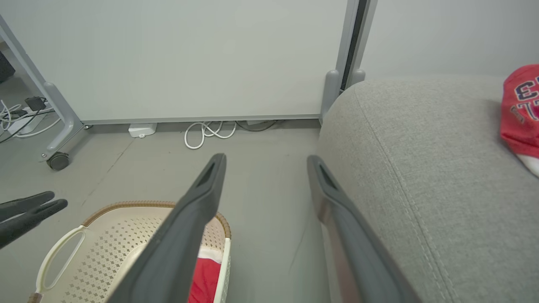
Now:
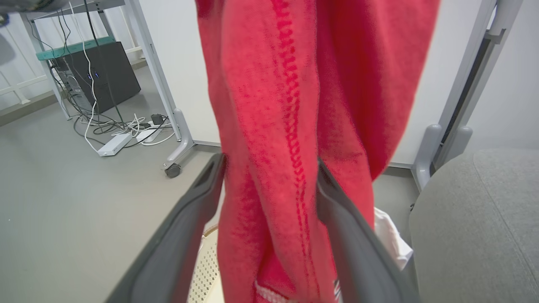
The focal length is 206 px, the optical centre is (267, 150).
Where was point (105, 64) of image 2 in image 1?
out of view
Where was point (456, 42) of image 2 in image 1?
out of view
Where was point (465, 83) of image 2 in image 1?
[354, 24]
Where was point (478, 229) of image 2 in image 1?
[355, 151]
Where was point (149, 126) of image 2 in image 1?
[25, 113]
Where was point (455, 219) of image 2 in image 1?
[339, 147]
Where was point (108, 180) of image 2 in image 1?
out of view
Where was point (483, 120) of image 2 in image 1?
[373, 61]
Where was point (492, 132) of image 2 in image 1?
[381, 73]
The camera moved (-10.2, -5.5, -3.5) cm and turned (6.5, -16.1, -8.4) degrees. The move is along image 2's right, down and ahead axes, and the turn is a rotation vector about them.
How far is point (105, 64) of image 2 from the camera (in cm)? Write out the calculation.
Match in image 1: out of view, so can't triangulate
Estimated depth ~ 162.8 cm
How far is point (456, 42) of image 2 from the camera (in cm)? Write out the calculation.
Match in image 1: out of view, so can't triangulate
Estimated depth ~ 47.0 cm
